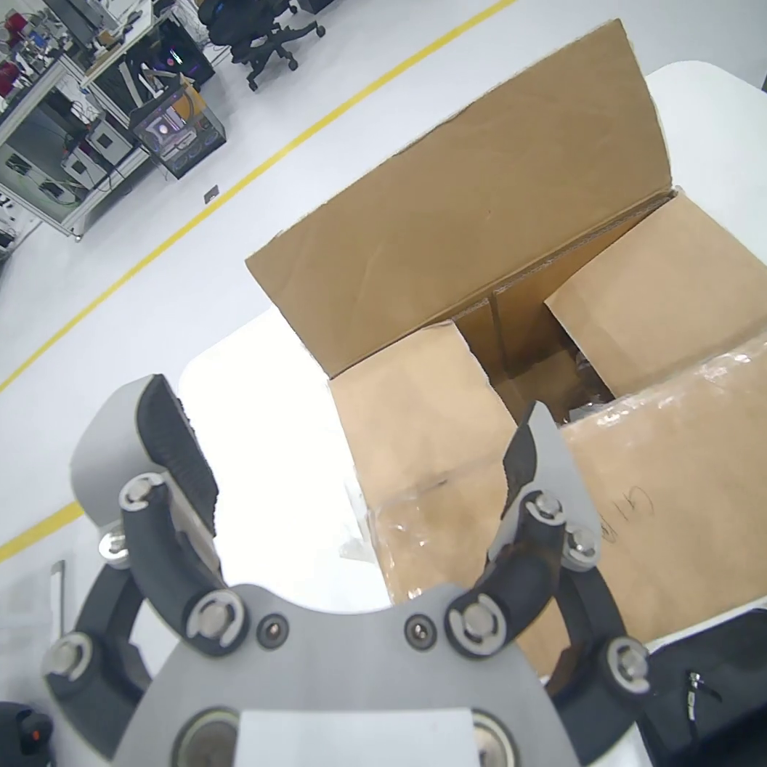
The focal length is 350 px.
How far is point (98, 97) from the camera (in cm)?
210.9
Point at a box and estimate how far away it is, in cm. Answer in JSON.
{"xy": [558, 163], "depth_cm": 23.3}
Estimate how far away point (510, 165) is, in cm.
23.1
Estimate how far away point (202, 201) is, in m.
2.110
